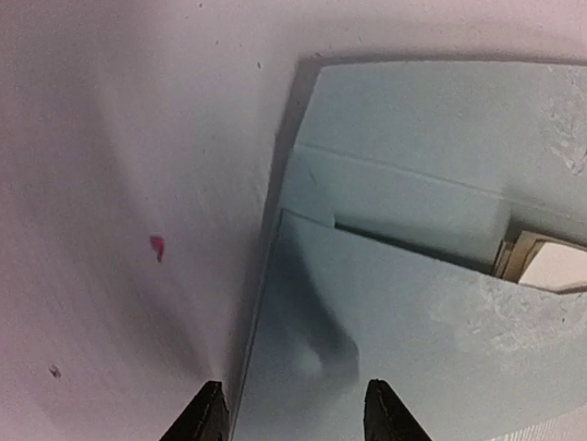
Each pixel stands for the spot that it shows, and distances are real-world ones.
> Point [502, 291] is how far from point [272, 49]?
Approximately 0.10 m.
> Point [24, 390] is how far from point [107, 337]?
Approximately 0.04 m.
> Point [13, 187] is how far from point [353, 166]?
Approximately 0.09 m.
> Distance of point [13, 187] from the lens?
It's about 0.07 m away.
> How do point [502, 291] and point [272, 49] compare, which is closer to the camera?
Point [272, 49], I think.
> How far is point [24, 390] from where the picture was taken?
Roughly 0.09 m.
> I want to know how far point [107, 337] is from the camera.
About 0.09 m.
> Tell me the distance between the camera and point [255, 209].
Somewhere near 0.09 m.
